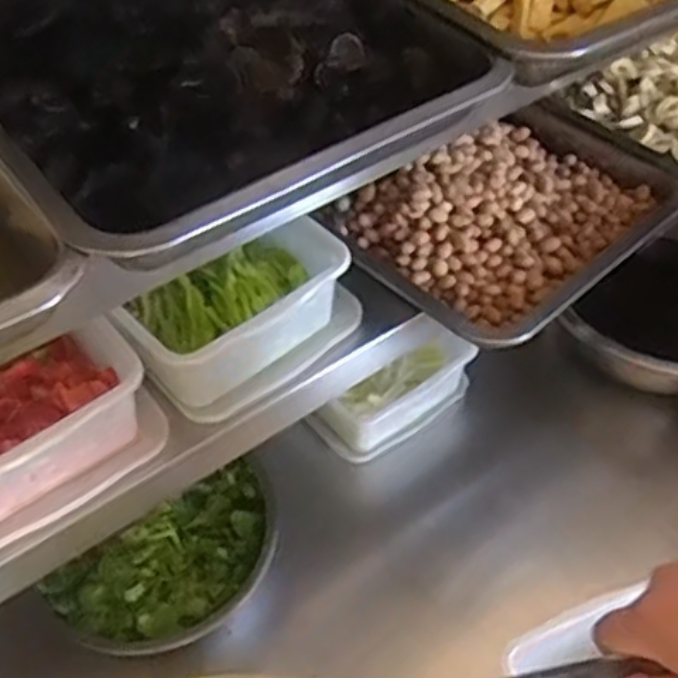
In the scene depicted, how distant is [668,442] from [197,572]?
0.54m

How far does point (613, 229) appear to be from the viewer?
2.423 ft

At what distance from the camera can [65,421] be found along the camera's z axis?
1.853ft

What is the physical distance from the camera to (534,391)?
975mm

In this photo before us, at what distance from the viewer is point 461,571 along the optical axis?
2.603ft

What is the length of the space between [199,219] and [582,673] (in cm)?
35.3

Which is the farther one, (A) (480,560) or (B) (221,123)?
(A) (480,560)

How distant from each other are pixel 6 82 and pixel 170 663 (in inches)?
20.75

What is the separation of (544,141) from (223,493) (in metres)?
0.47

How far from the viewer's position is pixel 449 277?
689 mm

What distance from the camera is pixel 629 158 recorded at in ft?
2.60

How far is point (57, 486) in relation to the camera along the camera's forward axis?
22.88 inches

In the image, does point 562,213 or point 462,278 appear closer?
point 462,278

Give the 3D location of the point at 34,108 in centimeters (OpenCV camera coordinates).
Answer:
(-16.3, -12.4, 43.7)

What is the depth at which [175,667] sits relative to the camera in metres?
0.75

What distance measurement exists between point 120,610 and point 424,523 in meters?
0.29

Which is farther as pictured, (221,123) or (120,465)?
(120,465)

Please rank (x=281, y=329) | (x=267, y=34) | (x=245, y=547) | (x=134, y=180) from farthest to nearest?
(x=245, y=547)
(x=281, y=329)
(x=267, y=34)
(x=134, y=180)

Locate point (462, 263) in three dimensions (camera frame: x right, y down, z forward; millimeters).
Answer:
(102, -63, 695)

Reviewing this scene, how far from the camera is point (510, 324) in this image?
26.39 inches

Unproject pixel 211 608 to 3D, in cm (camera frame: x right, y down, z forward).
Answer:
(-10.7, 22.5, 70.3)

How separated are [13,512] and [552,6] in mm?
503

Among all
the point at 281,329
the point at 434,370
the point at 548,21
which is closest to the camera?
the point at 548,21
